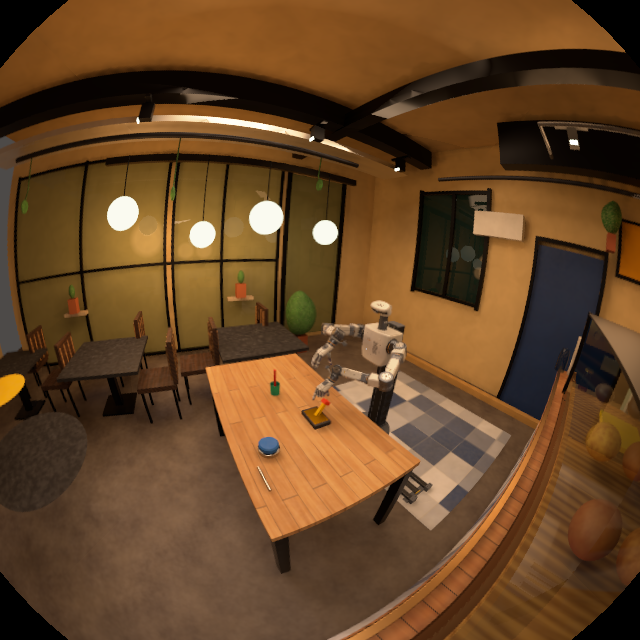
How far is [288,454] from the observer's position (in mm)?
1191

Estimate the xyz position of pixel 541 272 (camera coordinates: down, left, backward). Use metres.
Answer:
(-0.631, -2.943, -2.274)

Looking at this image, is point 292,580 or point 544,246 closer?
point 292,580

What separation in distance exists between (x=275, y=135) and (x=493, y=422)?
452.8 centimetres

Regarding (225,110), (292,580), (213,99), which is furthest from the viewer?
(225,110)

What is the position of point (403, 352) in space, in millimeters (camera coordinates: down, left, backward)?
(222, -571, -1602)

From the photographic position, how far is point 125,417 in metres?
2.050

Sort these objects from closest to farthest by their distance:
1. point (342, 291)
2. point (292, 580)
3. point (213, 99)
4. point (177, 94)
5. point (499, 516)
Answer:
point (499, 516), point (292, 580), point (177, 94), point (213, 99), point (342, 291)

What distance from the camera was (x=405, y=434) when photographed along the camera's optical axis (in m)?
2.382

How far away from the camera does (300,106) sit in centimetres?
211.6

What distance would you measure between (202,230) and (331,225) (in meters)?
1.720

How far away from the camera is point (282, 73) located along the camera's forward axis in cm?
170.2

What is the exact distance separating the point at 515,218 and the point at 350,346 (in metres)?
3.657

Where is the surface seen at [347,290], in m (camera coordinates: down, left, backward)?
(-0.642, -0.599, -5.291)

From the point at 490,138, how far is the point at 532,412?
159.56 inches

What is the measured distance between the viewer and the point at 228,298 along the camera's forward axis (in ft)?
12.433

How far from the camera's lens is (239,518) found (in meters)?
1.333

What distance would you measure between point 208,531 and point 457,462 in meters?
2.312

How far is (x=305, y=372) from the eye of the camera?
2.095 metres

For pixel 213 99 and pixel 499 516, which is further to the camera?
pixel 213 99

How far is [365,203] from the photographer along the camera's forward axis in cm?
486.3

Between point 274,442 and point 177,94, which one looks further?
point 177,94

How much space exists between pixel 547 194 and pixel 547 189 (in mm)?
76
